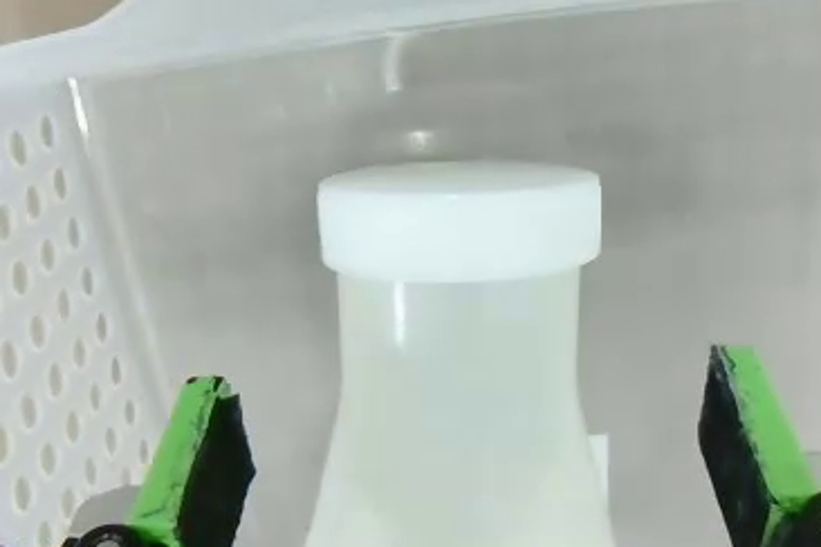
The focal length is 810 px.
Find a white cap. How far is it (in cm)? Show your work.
Position in the image: (420, 220)
Edge pixels: (319, 221), (600, 221)
Size in pixels = 600 - 319 = 281 px
Physical size: about 4.8 cm
Distance = focal length * physical size / size in pixels = 810 * 4.8 / 281 = 13.8 cm
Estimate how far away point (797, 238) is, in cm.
18.7
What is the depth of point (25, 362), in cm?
14.8
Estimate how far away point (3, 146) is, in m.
0.145
